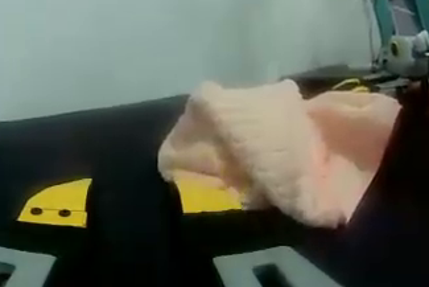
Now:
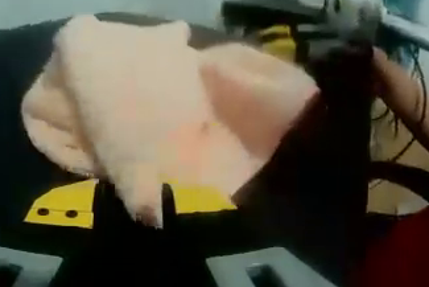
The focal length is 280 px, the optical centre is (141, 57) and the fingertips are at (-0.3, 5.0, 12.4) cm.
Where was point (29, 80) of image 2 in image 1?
[159, 141]
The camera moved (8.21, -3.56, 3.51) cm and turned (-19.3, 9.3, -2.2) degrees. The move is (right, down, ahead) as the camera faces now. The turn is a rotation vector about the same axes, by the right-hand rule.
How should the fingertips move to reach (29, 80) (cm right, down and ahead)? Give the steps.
In image 1: (159, 141)
Lens distortion: too large to triangulate
Depth by eye: about 32.9 cm
Right of the camera: about -13.9 cm
Down from the camera: about 2.8 cm
From the fingertips = (right, down, depth) - fingertips = (-13.9, 2.8, 32.9) - (-0.3, 5.0, 12.4) = (-13.6, -2.2, 20.5) cm
Between the fingers? no
